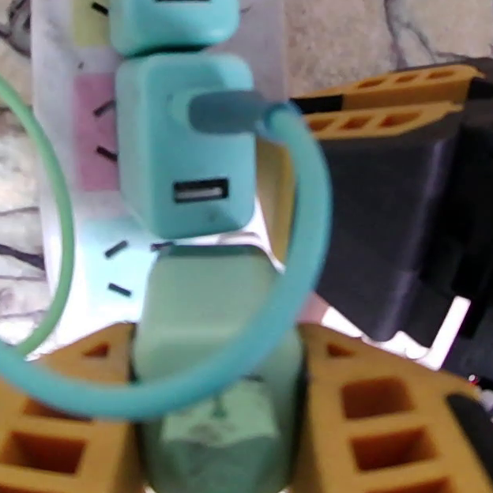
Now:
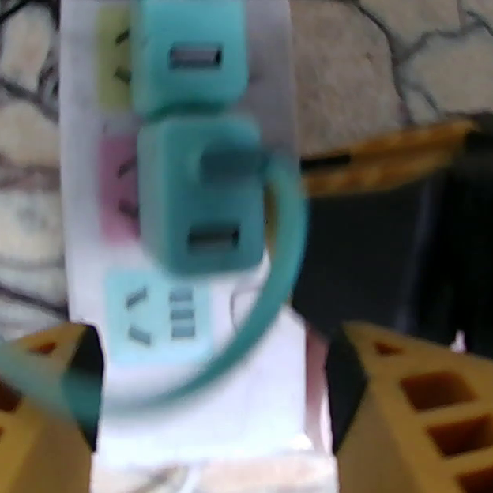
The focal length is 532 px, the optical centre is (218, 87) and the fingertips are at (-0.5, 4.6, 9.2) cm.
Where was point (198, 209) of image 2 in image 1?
[184, 156]
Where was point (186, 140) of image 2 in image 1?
[171, 80]
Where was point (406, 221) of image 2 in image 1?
[414, 174]
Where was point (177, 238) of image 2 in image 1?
[160, 187]
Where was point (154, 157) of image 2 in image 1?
[136, 99]
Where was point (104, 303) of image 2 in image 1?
[82, 254]
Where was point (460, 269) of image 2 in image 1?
[465, 232]
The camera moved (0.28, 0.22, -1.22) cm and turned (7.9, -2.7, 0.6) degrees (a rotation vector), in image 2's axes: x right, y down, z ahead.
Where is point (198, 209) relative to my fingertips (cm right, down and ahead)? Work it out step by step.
Same point in image 1: (184, 156)
Lens distortion: small
Without the rotation = (184, 156) rotated by (-7.9, 2.7, -0.6) degrees = (210, 232)
Disparity in y = 232 - 209 = 23 px
Pixels from centre = 232 - 87 = 145 px
Depth = (focal length * move down - pixels from centre * move ahead) / disparity = (532 * 0.22 - 145 * (-1.22)) / 23 = (117.04 - (-176.9)) / 23 = 293.94 / 23 = 12.8 cm
Right of the camera = (x - centre x) * depth / focal length = (198 - 218) * 12.8 / 532 = -0.5 cm
Down from the camera = (y - centre y) * depth / focal length = (209 - 87) * 12.8 / 532 = 2.9 cm
Offset = (right, down, depth) - fingertips = (-0.5, 2.9, 12.8) - (-0.5, 4.6, 9.2) = (0.0, -1.7, 3.6) cm
Between the fingers? no
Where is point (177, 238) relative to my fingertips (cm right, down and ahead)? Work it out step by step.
Same point in image 1: (160, 187)
Lens distortion: small, but the parallax is too slight for a reliable depth
Depth by eye ~ 11.7 cm
Right of the camera = (x - centre x) * depth / focal length = (177 - 218) * 11.7 / 532 = -0.9 cm
Down from the camera = (y - centre y) * depth / focal length = (238 - 87) * 11.7 / 532 = 3.3 cm
Offset = (right, down, depth) - fingertips = (-0.9, 3.3, 11.7) - (-0.5, 4.6, 9.2) = (-0.4, -1.3, 2.5) cm
Between the fingers? no
